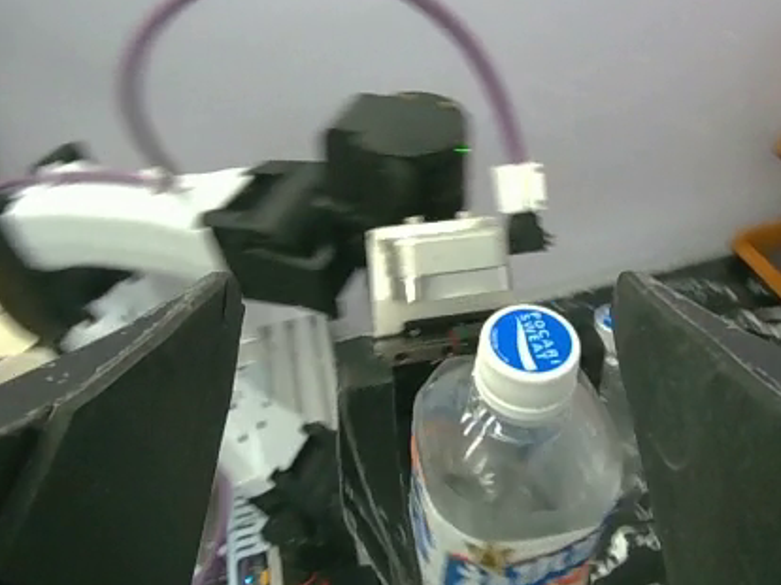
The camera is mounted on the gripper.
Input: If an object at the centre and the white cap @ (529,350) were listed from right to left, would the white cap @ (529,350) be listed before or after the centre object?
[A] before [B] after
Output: A
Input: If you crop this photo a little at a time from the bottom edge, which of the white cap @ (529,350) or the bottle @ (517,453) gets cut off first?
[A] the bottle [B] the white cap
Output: A
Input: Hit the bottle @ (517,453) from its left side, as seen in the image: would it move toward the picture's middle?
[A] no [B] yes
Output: A
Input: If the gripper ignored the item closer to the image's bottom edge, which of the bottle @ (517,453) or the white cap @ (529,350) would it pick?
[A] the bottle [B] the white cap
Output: B
